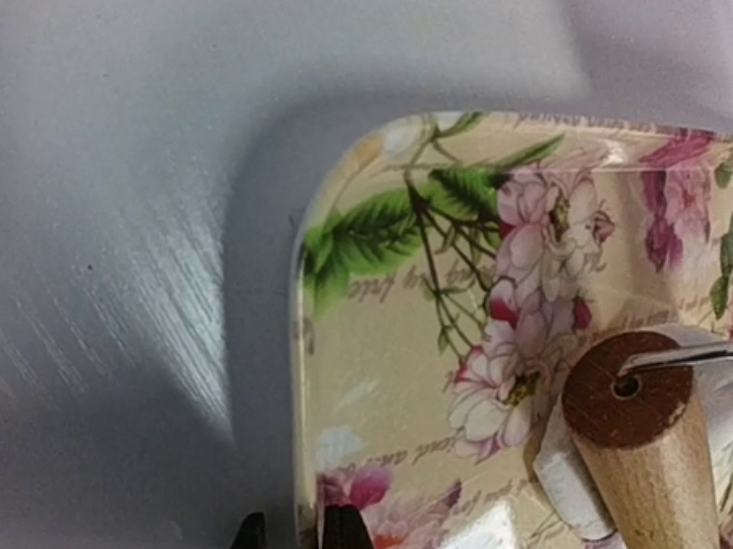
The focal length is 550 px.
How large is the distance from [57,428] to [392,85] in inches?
3.14

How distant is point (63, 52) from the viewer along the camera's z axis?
65 mm

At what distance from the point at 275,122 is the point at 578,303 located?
0.084 metres

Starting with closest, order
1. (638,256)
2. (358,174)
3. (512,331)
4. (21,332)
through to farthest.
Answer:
(21,332) → (358,174) → (512,331) → (638,256)

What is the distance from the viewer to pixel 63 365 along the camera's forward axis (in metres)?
0.073

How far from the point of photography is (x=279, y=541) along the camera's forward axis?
0.098m

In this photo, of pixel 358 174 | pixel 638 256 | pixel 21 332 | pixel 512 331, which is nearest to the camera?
pixel 21 332

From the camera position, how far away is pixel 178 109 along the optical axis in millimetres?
75

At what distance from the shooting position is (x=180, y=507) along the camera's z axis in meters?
0.087

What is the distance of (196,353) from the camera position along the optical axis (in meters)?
0.084

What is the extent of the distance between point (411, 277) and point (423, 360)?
0.017 m

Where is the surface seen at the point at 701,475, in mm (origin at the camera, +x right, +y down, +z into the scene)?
(82, 48, 111)

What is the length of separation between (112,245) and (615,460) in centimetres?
10.7

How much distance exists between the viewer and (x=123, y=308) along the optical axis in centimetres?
7.6

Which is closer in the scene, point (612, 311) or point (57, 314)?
point (57, 314)

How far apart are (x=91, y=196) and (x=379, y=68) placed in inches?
2.05

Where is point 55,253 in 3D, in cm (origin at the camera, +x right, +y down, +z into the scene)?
(-4.4, -0.3, 7.0)

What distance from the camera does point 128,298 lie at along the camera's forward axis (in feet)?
0.252

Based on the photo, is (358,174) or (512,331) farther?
(512,331)

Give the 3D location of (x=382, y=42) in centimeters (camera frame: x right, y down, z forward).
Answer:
(0.4, -4.0, 9.0)

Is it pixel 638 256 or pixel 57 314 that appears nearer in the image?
pixel 57 314

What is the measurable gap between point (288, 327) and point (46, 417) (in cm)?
4.2

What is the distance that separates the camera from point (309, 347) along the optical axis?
0.092 meters
